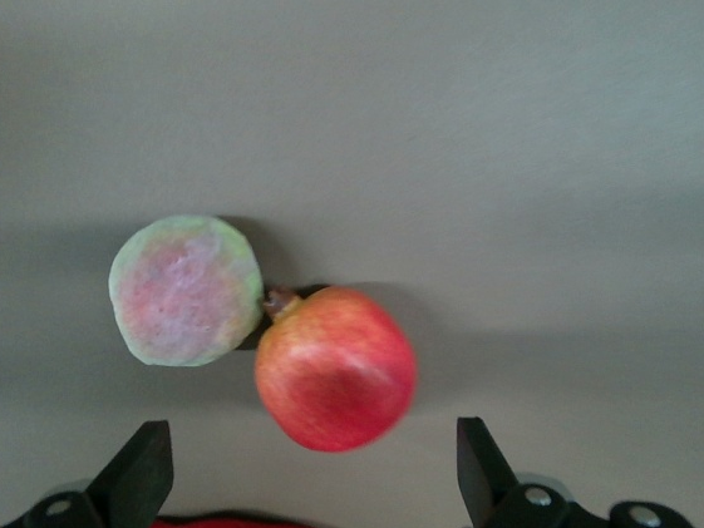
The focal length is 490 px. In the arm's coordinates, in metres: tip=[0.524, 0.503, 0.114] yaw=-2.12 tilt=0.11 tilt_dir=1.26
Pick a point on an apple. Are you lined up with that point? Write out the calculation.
Apple: pixel (335, 370)
Where the gripper would land: (334, 367)
Offset right in the picture ≈ 0.001 m
Offset up in the picture ≈ -0.001 m
Picture right, in the arm's axes = (cos(yaw), sin(yaw)) = (cos(-2.12), sin(-2.12)) = (-0.522, -0.853)
Picture up, in the arm's axes = (-sin(yaw), cos(yaw)) = (0.853, -0.522)
Move = offset right * picture right + offset up * picture up = 0.001 * (-0.522, -0.853) + (-0.001) * (0.853, -0.522) = (-0.001, 0.000) m
New position = tip + move = (0.524, 0.503) + (-0.001, 0.000) = (0.523, 0.503) m
Length of the move = sqrt((-0.001)^2 + 0.000^2) = 0.001 m
Lined up (within 0.02 m)? 0.001 < 0.02, so yes
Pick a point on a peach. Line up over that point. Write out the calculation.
Peach: pixel (185, 289)
Where the gripper would land: (334, 367)
Offset right in the picture ≈ -0.066 m
Offset up in the picture ≈ 0.036 m
Picture right, in the arm's axes = (cos(yaw), sin(yaw)) = (cos(-2.12), sin(-2.12)) = (-0.522, -0.853)
Picture up, in the arm's axes = (-sin(yaw), cos(yaw)) = (0.853, -0.522)
Move = offset right * picture right + offset up * picture up = -0.066 * (-0.522, -0.853) + 0.036 * (0.853, -0.522) = (0.065, 0.038) m
New position = tip + move = (0.524, 0.503) + (0.065, 0.038) = (0.589, 0.541) m
Length of the move = sqrt(0.065^2 + 0.038^2) = 0.075 m
Lined up already (within 0.02 m)? 0.075 >= 0.02, so no
